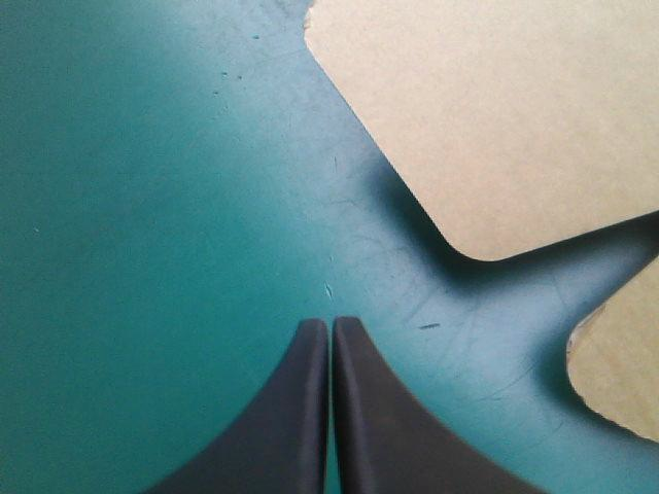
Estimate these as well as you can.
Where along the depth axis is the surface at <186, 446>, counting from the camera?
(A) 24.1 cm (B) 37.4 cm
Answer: (A) 24.1 cm
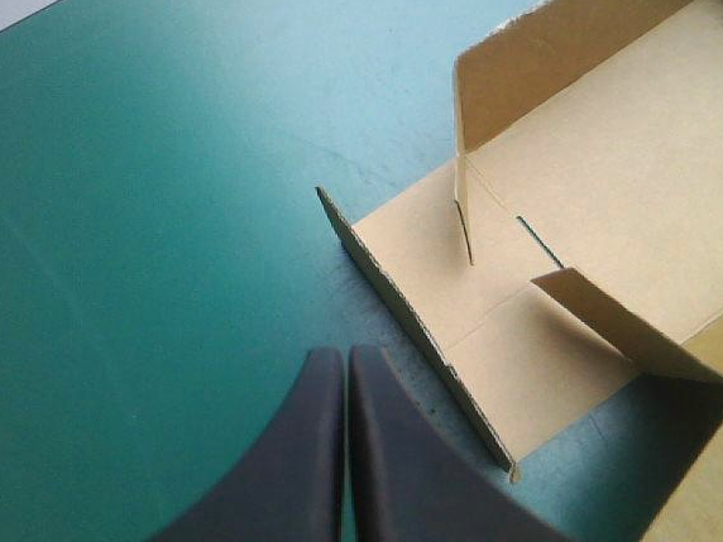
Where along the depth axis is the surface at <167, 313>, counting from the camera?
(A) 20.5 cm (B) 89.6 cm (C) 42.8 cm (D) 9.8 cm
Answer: (C) 42.8 cm
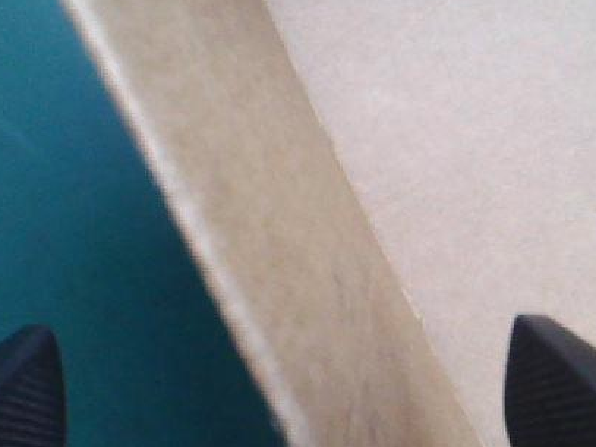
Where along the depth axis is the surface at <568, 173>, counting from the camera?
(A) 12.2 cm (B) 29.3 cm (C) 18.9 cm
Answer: (C) 18.9 cm
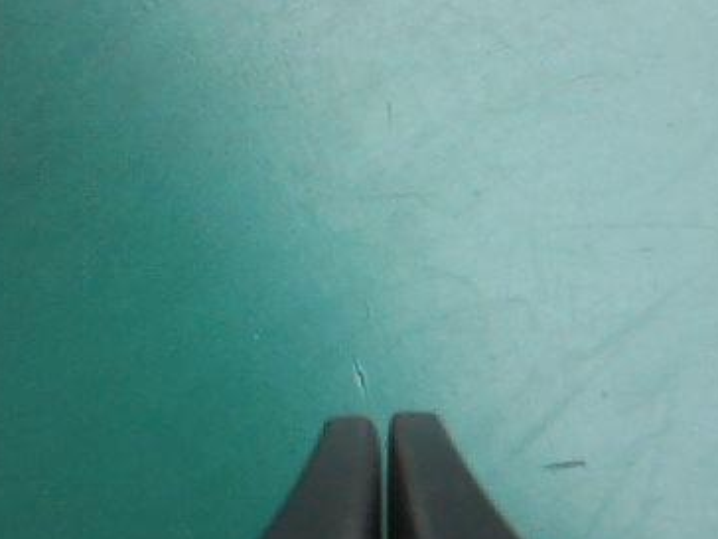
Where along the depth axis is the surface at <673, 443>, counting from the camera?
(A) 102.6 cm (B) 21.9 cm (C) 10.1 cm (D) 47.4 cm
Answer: (B) 21.9 cm
